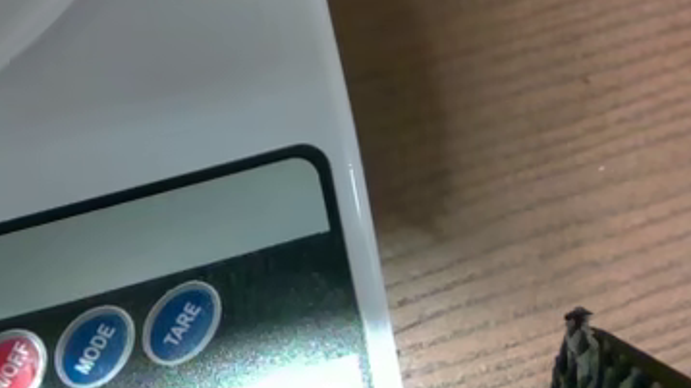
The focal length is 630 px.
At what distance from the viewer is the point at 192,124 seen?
0.301 ft

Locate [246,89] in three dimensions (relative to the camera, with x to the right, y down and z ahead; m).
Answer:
(-0.015, -0.016, 0.093)

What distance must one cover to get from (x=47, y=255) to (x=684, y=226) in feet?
0.428

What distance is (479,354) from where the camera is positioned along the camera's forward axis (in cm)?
13.9

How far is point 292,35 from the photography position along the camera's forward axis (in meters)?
0.093

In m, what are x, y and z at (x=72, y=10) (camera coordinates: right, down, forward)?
(-0.038, -0.026, 0.082)

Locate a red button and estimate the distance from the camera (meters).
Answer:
(10,367), 0.095 meters

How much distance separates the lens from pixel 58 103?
3.35 inches

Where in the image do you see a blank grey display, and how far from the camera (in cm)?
(124, 230), 9.3 cm

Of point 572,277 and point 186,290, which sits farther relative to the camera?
point 572,277

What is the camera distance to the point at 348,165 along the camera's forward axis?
101mm

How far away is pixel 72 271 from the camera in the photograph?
93 millimetres

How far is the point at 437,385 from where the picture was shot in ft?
0.452

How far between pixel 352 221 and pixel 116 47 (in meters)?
0.046

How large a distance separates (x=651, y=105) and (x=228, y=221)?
0.310 ft

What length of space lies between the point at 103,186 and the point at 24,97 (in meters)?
0.017

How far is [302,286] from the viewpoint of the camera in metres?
0.105

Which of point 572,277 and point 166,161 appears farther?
point 572,277
